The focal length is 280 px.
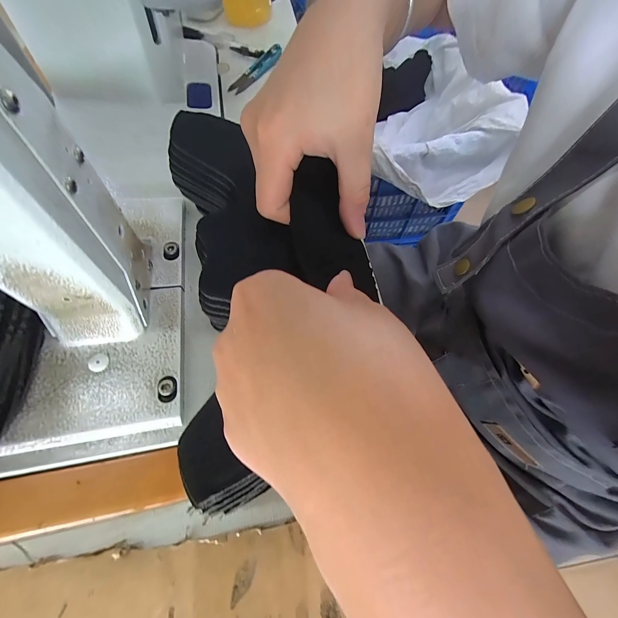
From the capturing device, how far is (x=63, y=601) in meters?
0.147

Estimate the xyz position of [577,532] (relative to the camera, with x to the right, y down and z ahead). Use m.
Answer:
(0.272, 0.226, 0.282)

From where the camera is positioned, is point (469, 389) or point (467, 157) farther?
point (467, 157)

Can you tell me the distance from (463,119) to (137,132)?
649 mm

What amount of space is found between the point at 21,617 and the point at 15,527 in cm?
4.2

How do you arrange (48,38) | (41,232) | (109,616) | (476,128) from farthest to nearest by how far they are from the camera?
1. (476,128)
2. (48,38)
3. (109,616)
4. (41,232)

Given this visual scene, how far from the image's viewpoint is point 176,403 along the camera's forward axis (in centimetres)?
18.2

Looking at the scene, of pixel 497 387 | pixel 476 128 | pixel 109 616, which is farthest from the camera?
pixel 476 128

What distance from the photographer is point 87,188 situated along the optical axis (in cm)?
13.7

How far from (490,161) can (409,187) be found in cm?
19.4

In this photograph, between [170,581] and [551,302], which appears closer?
[170,581]

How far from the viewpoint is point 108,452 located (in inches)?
6.80

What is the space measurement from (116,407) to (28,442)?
4.8 centimetres

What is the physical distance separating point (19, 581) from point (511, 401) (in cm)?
36.7

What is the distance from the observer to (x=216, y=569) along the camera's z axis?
0.509 feet

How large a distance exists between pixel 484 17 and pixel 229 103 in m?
0.267

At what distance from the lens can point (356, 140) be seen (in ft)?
0.506

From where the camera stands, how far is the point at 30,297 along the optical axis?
0.500 ft

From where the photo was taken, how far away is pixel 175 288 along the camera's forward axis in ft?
0.710

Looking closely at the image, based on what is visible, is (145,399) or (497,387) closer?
(145,399)

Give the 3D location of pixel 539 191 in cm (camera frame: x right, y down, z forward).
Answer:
(16.6, -8.5, 20.1)

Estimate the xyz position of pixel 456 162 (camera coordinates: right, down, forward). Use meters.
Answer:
(0.313, -0.310, 0.591)

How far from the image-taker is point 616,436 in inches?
6.73
